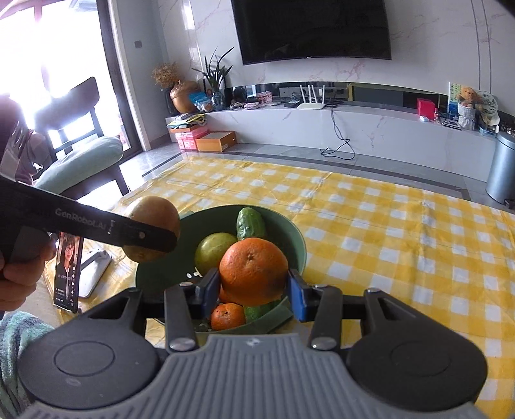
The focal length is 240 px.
> From the camera's view, to catch the small brown fruit at pixel [156, 211] before it topples sideways into the orange at pixel [253, 267], put the support on its left or right side?
right
> Shifting my gaze from the small brown fruit at pixel [156, 211] to the orange at pixel [253, 267] in this shot, do my eyes move left or right?
right
> Would an on-camera flash light the small brown fruit at pixel [156, 211] less strongly than the orange at pixel [253, 267]?
yes
